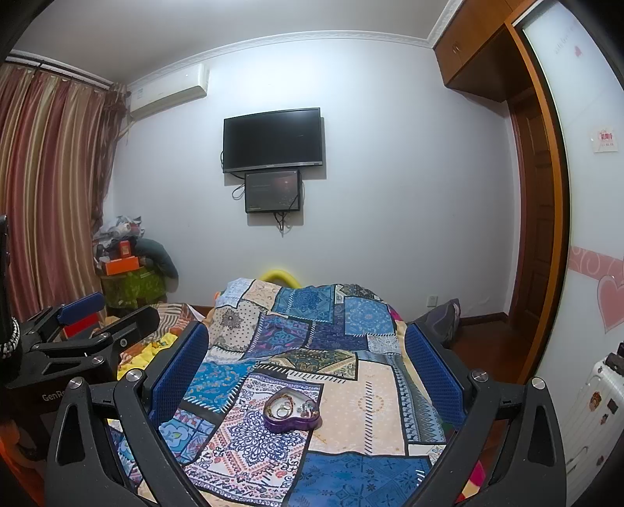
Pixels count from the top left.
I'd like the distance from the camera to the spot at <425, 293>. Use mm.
1705 mm

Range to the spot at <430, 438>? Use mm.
293 mm

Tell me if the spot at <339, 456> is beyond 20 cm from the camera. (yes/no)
yes

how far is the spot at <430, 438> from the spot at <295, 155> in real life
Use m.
1.640 m

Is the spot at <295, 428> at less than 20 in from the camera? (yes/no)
yes

